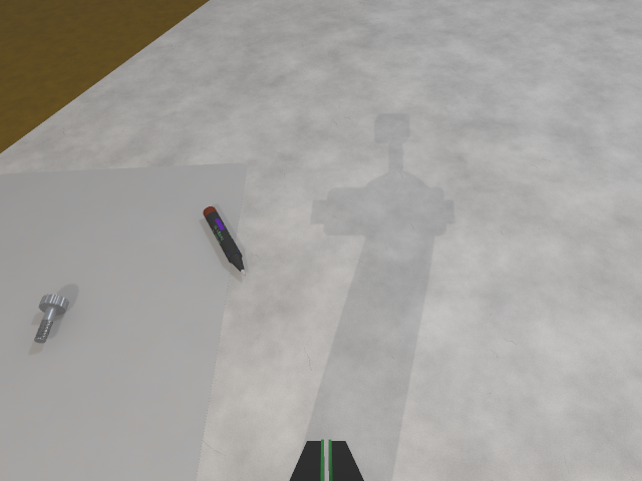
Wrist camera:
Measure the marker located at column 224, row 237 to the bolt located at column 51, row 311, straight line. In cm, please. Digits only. 17.8
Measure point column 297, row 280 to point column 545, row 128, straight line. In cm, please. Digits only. 39.5
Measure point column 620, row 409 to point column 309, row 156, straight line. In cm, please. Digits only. 41.8
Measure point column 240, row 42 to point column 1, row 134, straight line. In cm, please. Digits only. 177.6
